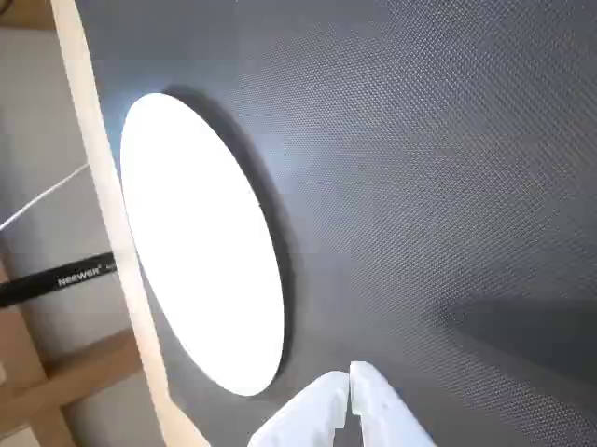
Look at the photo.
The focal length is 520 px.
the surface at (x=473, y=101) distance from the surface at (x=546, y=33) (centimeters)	2.7
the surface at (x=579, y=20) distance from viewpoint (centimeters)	9.1
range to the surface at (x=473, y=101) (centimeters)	11.6
